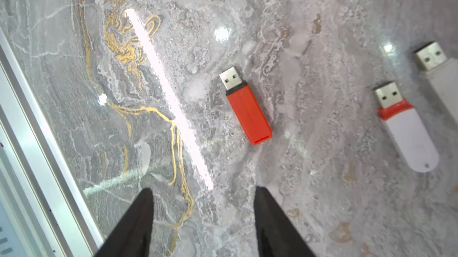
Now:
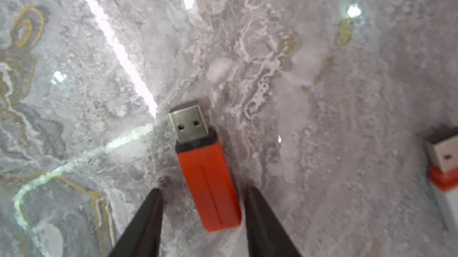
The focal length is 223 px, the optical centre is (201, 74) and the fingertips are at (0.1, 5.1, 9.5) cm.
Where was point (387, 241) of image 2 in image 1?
[359, 164]
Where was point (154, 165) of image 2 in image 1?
[209, 103]
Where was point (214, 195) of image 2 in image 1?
[251, 117]
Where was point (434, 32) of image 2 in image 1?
[368, 26]
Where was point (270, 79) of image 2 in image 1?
[277, 52]
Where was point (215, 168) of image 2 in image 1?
[249, 101]
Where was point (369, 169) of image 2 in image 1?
[340, 110]
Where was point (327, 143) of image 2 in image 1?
[312, 92]
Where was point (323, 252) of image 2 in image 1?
[315, 170]
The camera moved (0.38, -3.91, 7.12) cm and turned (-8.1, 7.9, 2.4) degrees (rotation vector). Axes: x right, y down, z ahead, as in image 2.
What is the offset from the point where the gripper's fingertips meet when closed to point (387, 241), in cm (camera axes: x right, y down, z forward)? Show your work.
Match in image 1: (359, 164)
Lens distortion: small
With the camera's turn undone = (359, 164) rotated by (8.1, -7.9, -2.4) degrees = (314, 118)
Disparity in y = 118 - 241 = -123 px
Pixels from centre = 118 - 74 = 44 px
Depth = (focal length * move down - pixels from centre * move ahead) / disparity = (223 * (-3.91) - 44 * 7.12) / (-123) = (-871.93 - 313.28) / (-123) = -1185.21 / (-123) = 9.6 cm
Right of the camera ~ 8.0 cm
Down from the camera ~ 6.7 cm
Offset = (right, down, depth) - fingertips = (8.0, 6.7, 9.6) - (0.1, 5.1, 9.5) = (7.9, 1.6, 0.1) cm
Would closing now pinch that exact spot? no
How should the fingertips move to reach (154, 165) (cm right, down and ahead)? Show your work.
Match in image 1: (209, 103)
Lens distortion: small
With the camera's turn undone = (209, 103) rotated by (8.1, -7.9, -2.4) degrees = (179, 72)
Disparity in y = 72 - 165 = -93 px
Pixels from centre = 72 - 74 = -2 px
Depth = (focal length * move down - pixels from centre * move ahead) / disparity = (223 * (-3.91) - (-2) * 7.12) / (-93) = (-871.93 - (-14.24)) / (-93) = -857.69 / (-93) = 9.2 cm
Right of the camera ~ -2.0 cm
Down from the camera ~ 3.5 cm
Offset = (right, down, depth) - fingertips = (-2.0, 3.5, 9.2) - (0.1, 5.1, 9.5) = (-2.1, -1.6, -0.3) cm
Would closing now pinch that exact spot? maybe
